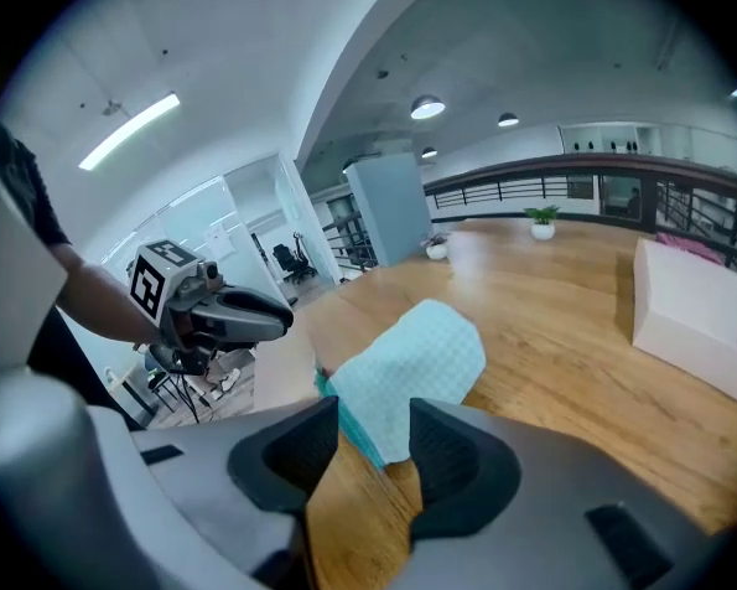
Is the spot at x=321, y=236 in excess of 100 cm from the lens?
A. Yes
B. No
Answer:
A
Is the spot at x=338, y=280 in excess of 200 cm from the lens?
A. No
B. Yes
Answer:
B
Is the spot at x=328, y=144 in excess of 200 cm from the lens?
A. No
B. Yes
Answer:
B
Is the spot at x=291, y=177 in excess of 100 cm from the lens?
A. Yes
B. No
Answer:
A
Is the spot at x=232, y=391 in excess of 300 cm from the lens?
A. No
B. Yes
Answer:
A
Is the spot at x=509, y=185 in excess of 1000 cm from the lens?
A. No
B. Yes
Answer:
A
